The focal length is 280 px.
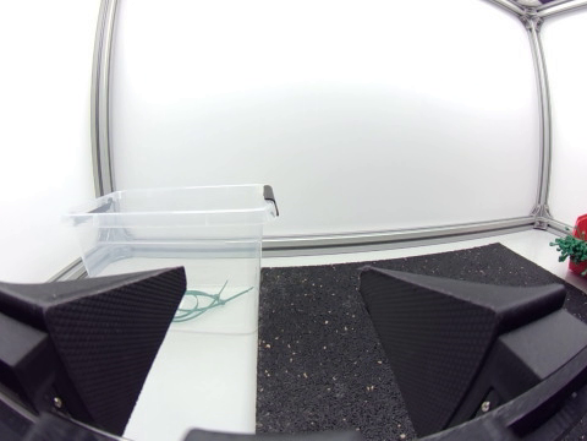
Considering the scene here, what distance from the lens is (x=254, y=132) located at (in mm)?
573

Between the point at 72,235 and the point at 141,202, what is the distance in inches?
7.57

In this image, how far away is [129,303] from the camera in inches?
2.85

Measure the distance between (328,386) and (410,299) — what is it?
0.722 feet

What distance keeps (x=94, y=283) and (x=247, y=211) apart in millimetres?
226

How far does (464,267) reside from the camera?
482mm

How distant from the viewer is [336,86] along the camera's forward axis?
563 millimetres

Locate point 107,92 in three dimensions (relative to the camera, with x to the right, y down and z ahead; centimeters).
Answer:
(-41.5, -28.2, 47.0)

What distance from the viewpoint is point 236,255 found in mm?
323

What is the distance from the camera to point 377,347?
30.0cm

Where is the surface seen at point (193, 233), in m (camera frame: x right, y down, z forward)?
(-0.110, 0.015, 0.294)

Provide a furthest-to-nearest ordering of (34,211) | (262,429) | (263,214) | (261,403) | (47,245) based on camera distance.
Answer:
1. (47,245)
2. (34,211)
3. (263,214)
4. (261,403)
5. (262,429)

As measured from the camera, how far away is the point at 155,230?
0.287m

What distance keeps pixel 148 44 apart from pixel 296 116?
15.50 inches

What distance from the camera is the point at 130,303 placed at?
0.240 ft

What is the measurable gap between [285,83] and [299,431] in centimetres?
59.9

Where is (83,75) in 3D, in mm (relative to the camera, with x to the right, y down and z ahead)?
(-452, -308, 412)

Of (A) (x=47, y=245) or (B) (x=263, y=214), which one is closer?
(B) (x=263, y=214)

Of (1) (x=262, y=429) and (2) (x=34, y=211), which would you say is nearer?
(1) (x=262, y=429)

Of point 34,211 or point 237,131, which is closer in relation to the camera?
point 34,211

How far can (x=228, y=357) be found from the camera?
0.980 feet

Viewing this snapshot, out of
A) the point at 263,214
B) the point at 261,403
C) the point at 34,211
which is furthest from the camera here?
the point at 34,211

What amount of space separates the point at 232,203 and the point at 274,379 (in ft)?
0.916
